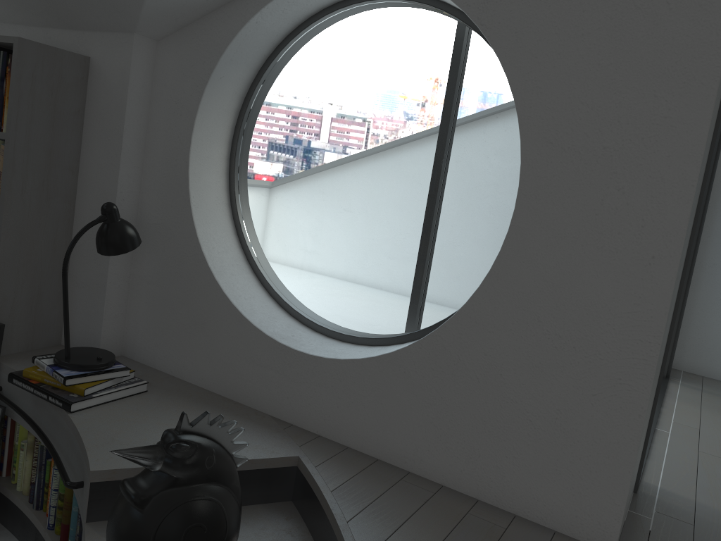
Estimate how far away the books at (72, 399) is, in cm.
253.8
